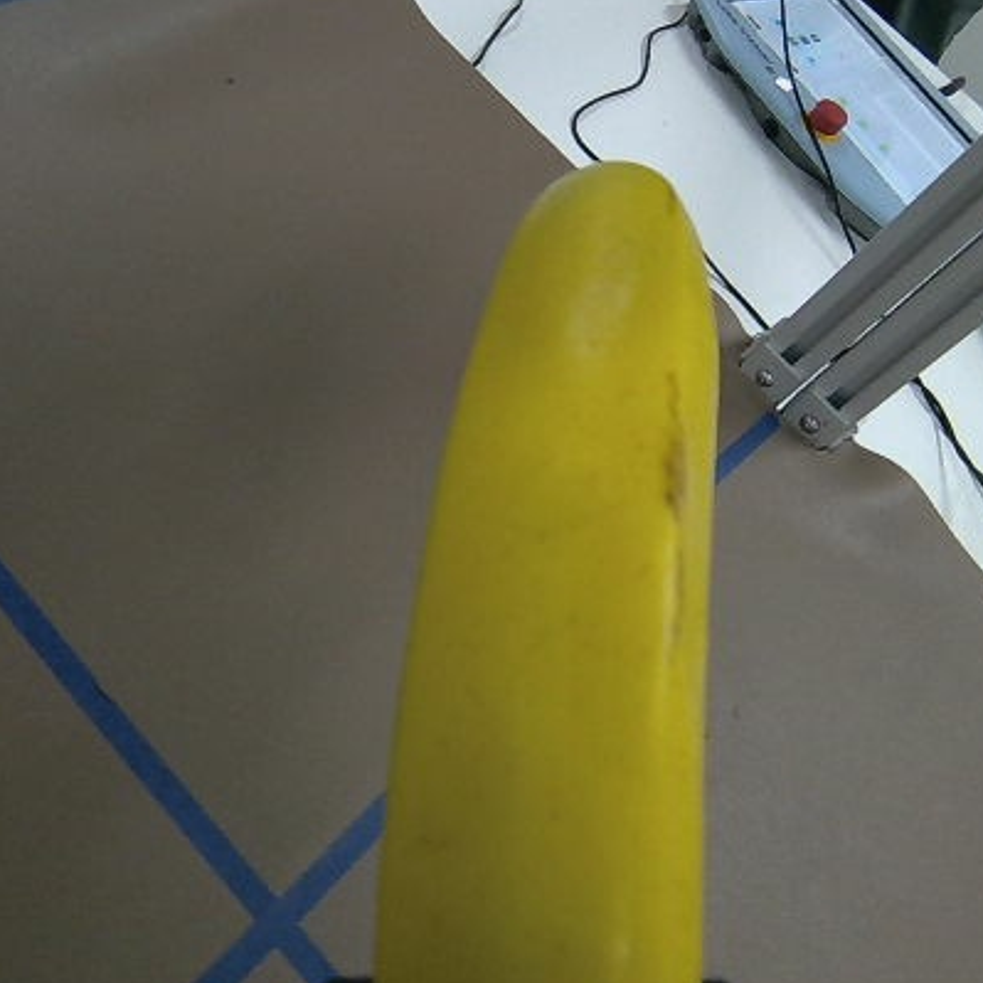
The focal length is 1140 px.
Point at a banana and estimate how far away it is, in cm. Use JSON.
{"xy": [543, 838], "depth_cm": 10.9}
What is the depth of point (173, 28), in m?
0.58
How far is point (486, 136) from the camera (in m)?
0.64
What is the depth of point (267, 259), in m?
0.52
